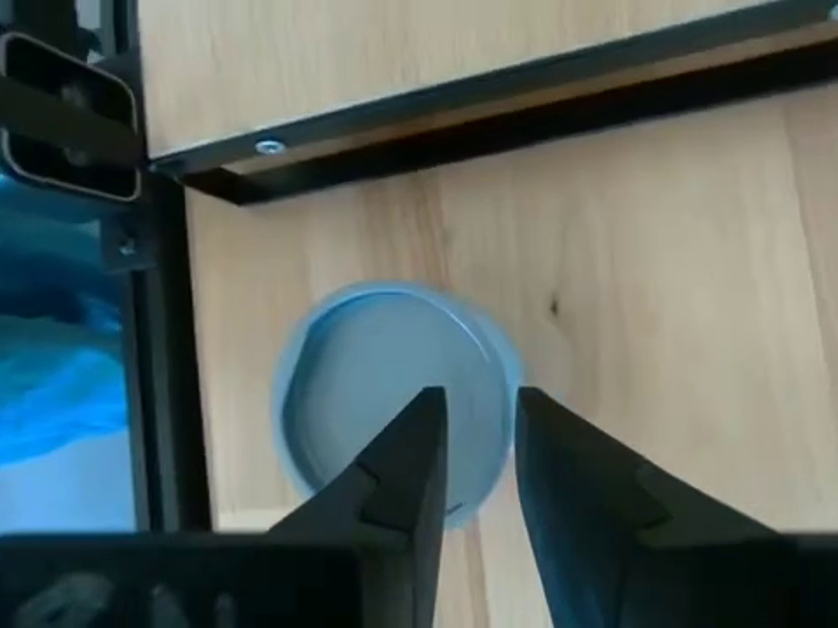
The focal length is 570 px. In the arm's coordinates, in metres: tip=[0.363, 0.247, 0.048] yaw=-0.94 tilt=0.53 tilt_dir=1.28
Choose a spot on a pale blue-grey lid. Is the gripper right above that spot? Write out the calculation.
Pale blue-grey lid: pixel (391, 339)
Going straight down, the gripper lands at: (539, 386)
Gap right in the picture ≈ -0.031 m
Gap up in the picture ≈ 0.012 m
Picture right, in the arm's axes = (cos(yaw), sin(yaw)) = (cos(-0.94), sin(-0.94)) = (0.590, -0.808)
Picture up, in the arm's axes = (-sin(yaw), cos(yaw)) = (0.808, 0.590)
Move = gap right · picture right + gap up · picture up = -0.031 · (0.590, -0.808) + 0.012 · (0.808, 0.590) = (-0.009, 0.032) m
Goal = tip + move = (0.363, 0.247) + (-0.009, 0.032) = (0.354, 0.279) m
Distance to move = √((-0.009)² + 0.032²) = 0.033 m
Lined up (within 0.02 m)? 0.033 ≥ 0.02, so no
